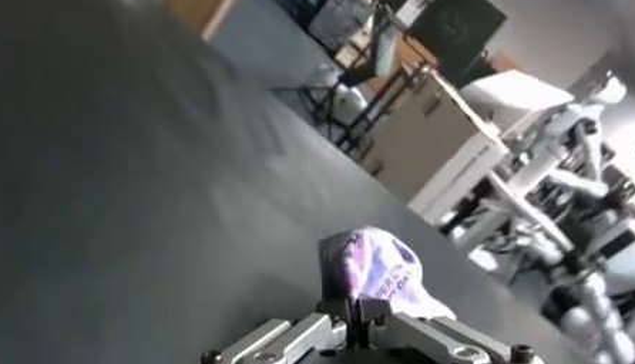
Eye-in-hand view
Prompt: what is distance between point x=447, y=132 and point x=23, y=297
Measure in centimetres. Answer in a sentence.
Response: The direct distance between point x=447, y=132 and point x=23, y=297 works out to 129.7 centimetres.

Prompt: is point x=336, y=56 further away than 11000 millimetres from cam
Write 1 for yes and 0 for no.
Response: 0

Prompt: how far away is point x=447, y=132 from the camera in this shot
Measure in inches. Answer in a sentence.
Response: Point x=447, y=132 lies at roughly 53.5 inches from the camera.

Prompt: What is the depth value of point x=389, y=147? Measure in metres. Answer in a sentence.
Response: The z-distance from the camera to point x=389, y=147 is 1.696 metres.

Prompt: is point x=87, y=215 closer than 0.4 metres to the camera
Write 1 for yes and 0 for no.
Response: 1

